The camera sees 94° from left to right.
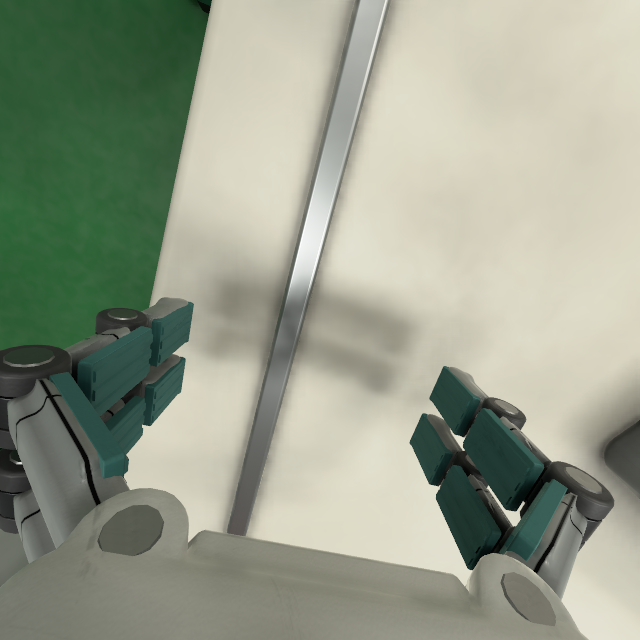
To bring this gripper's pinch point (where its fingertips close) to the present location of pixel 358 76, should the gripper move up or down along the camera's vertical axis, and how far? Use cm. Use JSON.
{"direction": "up", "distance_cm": 13.6}

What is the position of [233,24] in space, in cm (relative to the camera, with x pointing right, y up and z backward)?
(-3.8, 13.0, -13.1)

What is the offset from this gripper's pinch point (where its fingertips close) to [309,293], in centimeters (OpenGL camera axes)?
(-0.1, 4.3, -1.5)

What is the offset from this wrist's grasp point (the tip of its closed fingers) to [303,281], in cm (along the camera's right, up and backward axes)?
(-0.4, 4.9, -1.2)

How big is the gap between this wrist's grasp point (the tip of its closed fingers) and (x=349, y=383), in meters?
0.05

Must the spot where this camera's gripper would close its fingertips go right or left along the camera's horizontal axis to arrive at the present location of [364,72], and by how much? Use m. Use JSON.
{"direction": "right", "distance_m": 0.024}

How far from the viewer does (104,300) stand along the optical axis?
1.04m

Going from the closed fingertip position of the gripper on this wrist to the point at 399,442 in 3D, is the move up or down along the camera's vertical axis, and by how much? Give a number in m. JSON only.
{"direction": "down", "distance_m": 0.055}

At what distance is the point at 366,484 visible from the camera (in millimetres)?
214

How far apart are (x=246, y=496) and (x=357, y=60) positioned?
0.835 ft

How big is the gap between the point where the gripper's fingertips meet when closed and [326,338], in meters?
0.04

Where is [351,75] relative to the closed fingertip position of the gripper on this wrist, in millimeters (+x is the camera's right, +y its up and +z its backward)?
(18, 136, 16)

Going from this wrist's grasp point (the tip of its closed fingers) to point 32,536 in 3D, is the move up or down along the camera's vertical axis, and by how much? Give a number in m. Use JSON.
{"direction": "down", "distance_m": 0.019}

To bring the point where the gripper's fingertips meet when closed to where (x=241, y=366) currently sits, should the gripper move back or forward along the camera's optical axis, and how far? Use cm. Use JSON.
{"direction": "forward", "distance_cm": 3.7}

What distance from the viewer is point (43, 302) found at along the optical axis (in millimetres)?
1037

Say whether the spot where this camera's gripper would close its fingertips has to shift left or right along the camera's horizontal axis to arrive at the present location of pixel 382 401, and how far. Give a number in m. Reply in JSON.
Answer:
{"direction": "right", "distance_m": 0.045}

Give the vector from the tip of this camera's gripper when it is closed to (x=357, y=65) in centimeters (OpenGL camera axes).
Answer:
(2.1, 13.9, 1.7)

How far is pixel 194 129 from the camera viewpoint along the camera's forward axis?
14.3cm
